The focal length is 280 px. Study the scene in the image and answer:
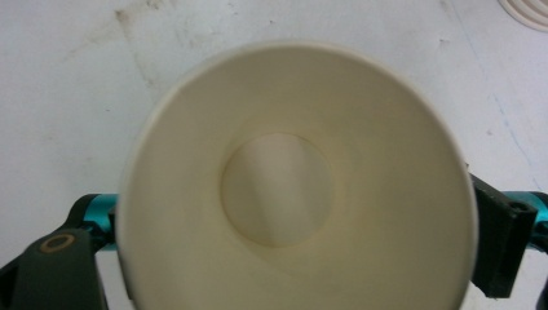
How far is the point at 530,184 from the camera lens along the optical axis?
141 mm

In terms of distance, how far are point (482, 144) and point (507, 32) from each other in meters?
0.058

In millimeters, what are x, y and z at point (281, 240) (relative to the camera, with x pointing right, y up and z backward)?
(3, -34, -112)

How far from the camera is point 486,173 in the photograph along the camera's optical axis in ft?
0.458

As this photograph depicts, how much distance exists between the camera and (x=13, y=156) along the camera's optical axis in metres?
0.126

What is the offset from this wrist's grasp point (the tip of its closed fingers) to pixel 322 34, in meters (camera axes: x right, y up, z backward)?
(0.015, 0.068, -0.024)

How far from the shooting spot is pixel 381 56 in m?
0.138

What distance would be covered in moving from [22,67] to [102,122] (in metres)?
0.044

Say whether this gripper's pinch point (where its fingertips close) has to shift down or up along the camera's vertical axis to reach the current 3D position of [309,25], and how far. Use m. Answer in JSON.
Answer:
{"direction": "up", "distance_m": 0.072}

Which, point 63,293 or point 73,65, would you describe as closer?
point 63,293

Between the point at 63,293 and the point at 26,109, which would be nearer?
the point at 63,293

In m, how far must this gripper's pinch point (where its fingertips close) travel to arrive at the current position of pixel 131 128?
0.080

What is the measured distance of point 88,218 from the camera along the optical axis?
0.218 feet

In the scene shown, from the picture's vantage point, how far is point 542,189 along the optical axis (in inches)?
5.57

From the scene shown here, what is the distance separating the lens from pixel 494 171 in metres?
0.140

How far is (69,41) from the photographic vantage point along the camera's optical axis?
0.424 ft

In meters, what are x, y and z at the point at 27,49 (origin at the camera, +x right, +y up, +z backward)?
(-0.113, 0.049, -0.128)

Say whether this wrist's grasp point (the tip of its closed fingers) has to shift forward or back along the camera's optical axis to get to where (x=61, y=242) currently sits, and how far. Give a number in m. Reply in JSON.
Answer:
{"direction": "back", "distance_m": 0.058}

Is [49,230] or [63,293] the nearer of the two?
[63,293]

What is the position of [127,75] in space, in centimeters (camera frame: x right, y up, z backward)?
(-6.8, 3.8, -13.0)

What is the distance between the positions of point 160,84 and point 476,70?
0.156 m

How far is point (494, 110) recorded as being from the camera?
14.1 cm

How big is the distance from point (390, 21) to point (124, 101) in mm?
135

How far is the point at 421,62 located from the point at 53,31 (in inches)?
6.95

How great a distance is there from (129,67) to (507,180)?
19.3cm
